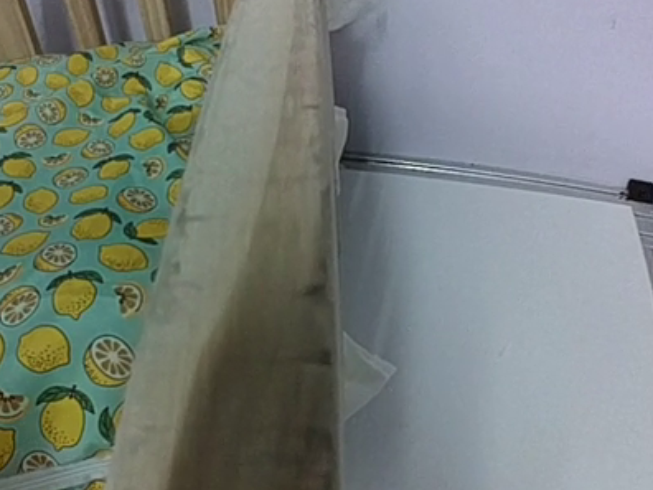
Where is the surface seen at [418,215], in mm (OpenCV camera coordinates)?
(83, -27, 513)

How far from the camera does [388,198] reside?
1.747 feet

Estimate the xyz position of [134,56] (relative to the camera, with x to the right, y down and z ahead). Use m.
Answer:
(-0.169, -0.172, 0.472)

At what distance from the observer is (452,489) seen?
12.73 inches

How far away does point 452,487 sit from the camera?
12.77 inches

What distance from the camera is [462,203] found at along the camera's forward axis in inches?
20.67

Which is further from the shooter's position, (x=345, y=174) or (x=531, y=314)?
(x=345, y=174)

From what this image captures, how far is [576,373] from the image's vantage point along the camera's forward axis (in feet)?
1.250

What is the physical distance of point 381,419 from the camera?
0.364 m

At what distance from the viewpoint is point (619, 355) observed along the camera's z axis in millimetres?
390

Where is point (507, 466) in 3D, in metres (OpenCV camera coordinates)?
(0.118, 0.138, 0.332)

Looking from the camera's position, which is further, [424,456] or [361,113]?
[361,113]

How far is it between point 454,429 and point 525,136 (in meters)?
0.328

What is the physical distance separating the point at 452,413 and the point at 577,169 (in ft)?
1.092

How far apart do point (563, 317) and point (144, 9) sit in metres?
0.456

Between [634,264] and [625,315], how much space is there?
6.5cm

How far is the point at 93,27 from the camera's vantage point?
1.650 feet

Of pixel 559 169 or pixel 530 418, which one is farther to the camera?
pixel 559 169

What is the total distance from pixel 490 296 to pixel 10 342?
35.0cm

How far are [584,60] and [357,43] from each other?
219 millimetres

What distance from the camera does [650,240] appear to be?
0.497 meters

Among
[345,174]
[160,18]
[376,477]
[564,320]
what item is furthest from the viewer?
[345,174]

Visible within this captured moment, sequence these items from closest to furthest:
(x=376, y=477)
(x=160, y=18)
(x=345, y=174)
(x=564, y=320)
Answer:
(x=376, y=477)
(x=564, y=320)
(x=160, y=18)
(x=345, y=174)
